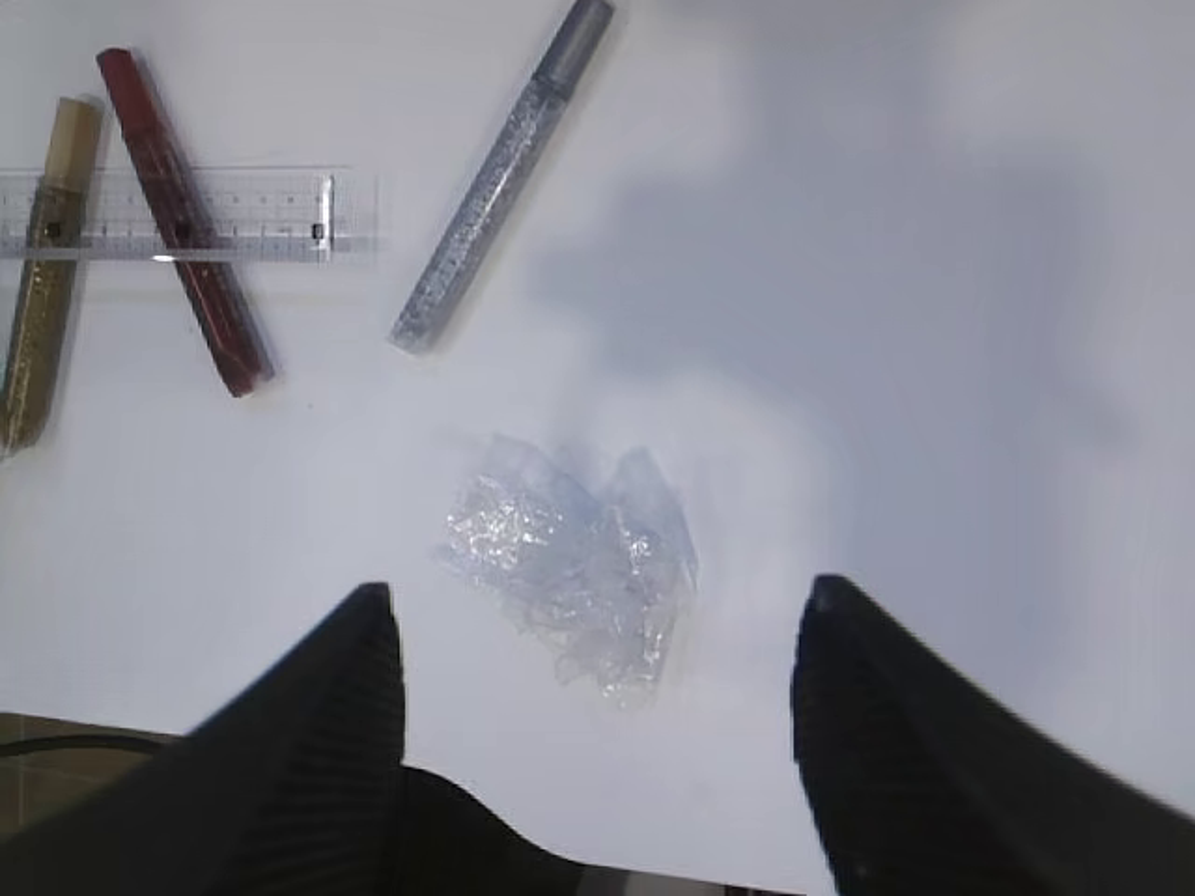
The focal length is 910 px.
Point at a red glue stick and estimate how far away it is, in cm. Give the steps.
Pixel: (185, 215)
Edges: (111, 49), (253, 386)
Size in pixels = sqrt((253 - 111)^2 + (386 - 49)^2) = 366 px
Actual size ≈ 12.8 cm
Distance = focal length * actual size / size in pixels = 910 * 12.8 / 366 = 31.8 cm
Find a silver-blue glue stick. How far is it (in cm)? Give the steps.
Pixel: (499, 174)
Edges: (482, 162), (523, 184)
Size in pixels = sqrt((523 - 482)^2 + (184 - 162)^2) = 47 px
Actual size ≈ 1.5 cm
Distance = focal length * actual size / size in pixels = 910 * 1.5 / 47 = 29.0 cm
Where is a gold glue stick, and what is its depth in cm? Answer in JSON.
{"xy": [43, 271], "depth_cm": 32.6}
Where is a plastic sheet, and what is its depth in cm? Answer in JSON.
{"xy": [577, 553], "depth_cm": 30.4}
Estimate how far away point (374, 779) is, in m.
0.106
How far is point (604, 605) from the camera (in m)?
0.303
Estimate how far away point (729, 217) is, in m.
0.293
